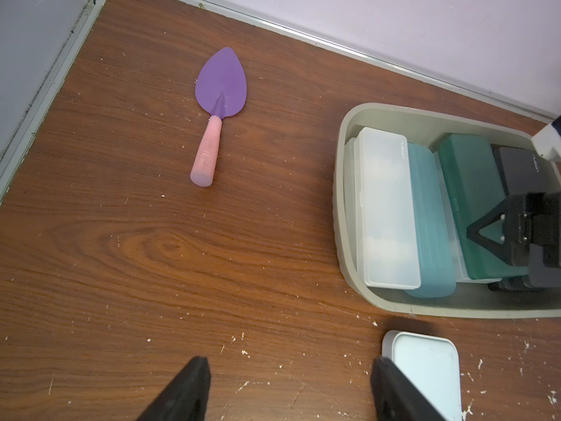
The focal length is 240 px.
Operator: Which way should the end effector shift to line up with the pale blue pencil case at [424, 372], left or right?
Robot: right
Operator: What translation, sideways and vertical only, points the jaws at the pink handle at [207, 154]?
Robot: left: 104 millimeters, up: 25 millimeters
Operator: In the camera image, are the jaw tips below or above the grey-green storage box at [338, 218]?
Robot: below
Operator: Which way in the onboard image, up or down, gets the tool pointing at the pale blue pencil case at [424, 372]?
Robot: down
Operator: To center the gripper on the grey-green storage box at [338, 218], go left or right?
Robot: right
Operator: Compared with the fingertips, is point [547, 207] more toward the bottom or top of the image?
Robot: top
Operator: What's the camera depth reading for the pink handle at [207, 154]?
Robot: 296 millimeters
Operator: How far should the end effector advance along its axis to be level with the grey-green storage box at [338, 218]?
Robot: 186 millimeters
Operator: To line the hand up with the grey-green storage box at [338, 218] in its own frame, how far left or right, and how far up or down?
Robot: right: 56 millimeters, down: 33 millimeters
